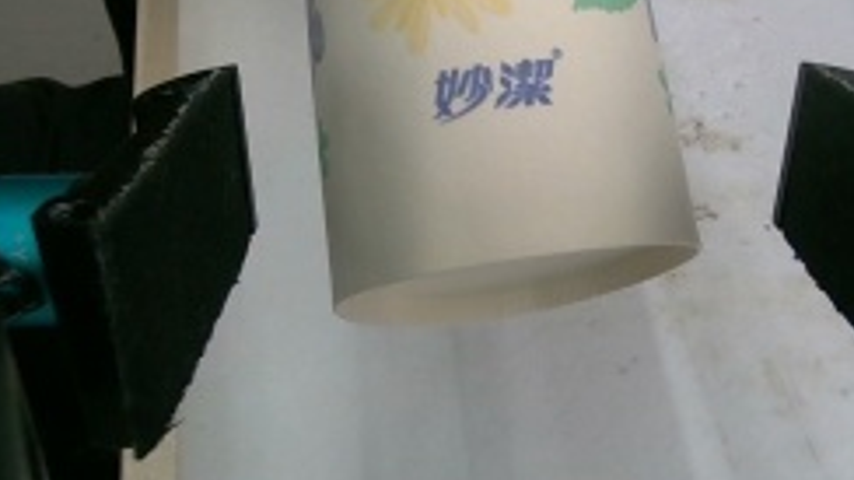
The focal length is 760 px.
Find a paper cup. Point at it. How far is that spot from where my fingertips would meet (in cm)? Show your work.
Where the fingertips would meet: at (514, 197), depth ≈ 11.2 cm
Paper cup: at (509, 204), depth ≈ 8.1 cm
Ahead = object depth - fingertip depth = 8.1 - 11.2 = -3.1 cm
Right of the fingertips ≈ -0.3 cm
Down from the fingertips ≈ -0.1 cm
Total distance = sqrt(ahead^2 + right^2 + down^2) = sqrt((-3.1)^2 + (-0.3)^2 + (-0.1)^2) = 3.1 cm
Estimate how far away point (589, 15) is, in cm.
8.9
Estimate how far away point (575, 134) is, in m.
0.08
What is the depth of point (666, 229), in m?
0.09
